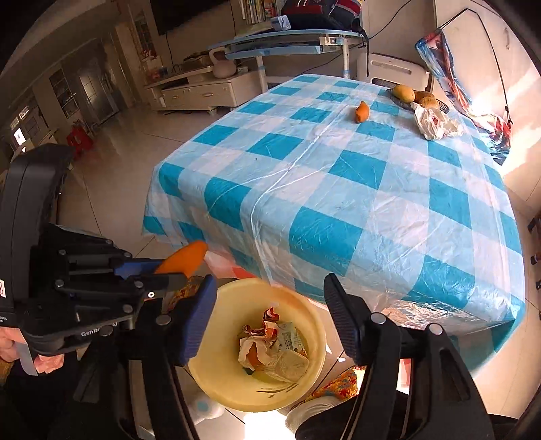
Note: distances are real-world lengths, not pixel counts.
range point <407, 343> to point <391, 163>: 19.7 cm
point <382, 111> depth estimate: 29.0 cm
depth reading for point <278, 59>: 110.9 cm
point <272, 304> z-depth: 39.3 cm
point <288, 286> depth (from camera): 26.5 cm
